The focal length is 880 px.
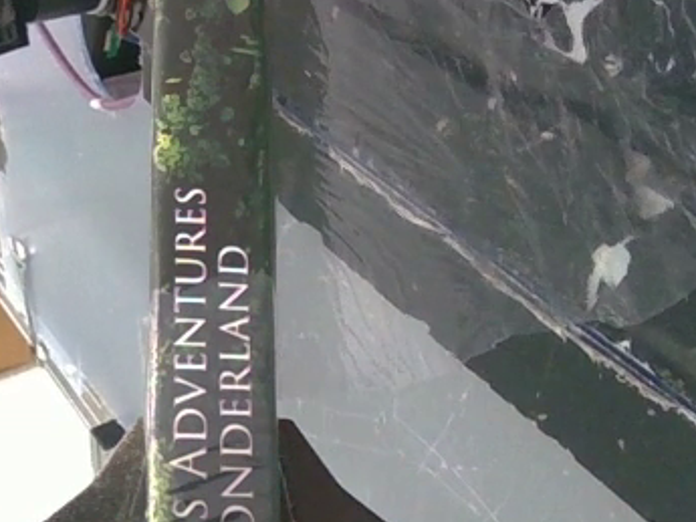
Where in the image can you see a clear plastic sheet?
[525,127]

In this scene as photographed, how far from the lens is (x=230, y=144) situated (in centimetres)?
9.7

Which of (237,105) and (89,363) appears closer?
(237,105)

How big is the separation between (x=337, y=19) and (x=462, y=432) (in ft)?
0.651

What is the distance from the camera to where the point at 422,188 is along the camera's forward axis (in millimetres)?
390

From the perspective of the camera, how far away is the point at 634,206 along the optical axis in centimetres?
31.4

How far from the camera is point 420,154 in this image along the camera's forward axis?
1.265ft

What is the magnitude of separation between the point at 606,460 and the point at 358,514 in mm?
279

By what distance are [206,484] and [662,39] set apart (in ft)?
0.806

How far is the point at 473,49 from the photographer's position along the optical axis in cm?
34.6

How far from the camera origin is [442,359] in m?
0.412

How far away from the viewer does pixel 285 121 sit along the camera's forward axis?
447mm

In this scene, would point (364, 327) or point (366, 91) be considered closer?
point (366, 91)

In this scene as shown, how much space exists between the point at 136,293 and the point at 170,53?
2.006 feet

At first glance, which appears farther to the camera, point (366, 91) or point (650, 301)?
point (366, 91)

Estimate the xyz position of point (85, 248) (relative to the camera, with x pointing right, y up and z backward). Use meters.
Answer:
(-0.231, 0.011, -0.748)

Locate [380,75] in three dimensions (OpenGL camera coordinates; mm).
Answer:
(12, 80, -392)

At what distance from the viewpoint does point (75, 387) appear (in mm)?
911
